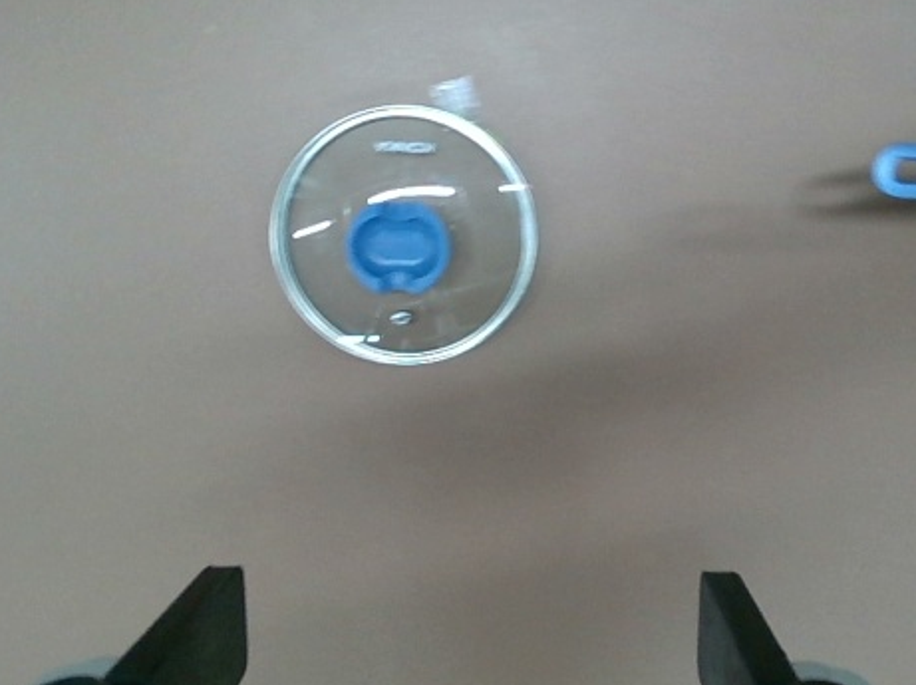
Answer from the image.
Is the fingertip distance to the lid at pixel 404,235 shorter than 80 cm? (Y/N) Y
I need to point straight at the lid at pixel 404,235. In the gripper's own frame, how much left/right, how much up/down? 6.4 cm to the left and 7.1 cm up
